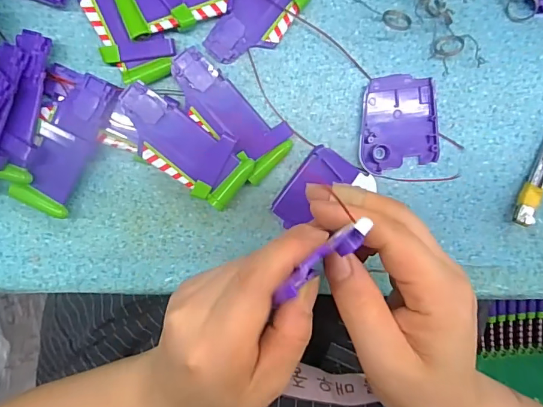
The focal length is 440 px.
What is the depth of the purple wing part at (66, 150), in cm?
27.6
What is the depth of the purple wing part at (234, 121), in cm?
28.1
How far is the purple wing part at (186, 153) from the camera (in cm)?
27.8
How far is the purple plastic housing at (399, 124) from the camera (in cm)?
29.3
